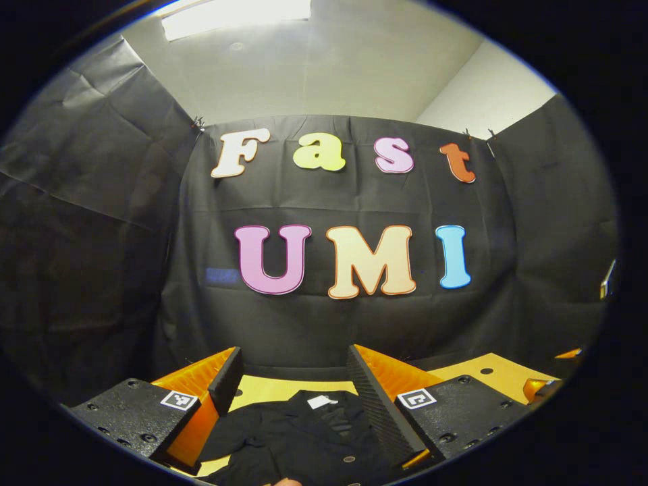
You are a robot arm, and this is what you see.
foreground pick, the surface at (x=194, y=253) vs the surface at (x=436, y=349)	The surface at (x=436, y=349).
sensor-to-surface at (x=170, y=194) distance	75.6 cm.
shallower of the surface at (x=448, y=204) and the surface at (x=146, y=292)	The surface at (x=146, y=292).
